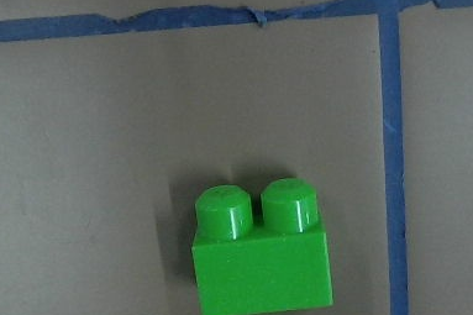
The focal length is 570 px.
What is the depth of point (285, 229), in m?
0.266
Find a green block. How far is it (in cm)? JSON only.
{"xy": [263, 263], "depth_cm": 26.6}
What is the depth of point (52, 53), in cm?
27.2
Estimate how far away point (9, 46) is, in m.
0.270
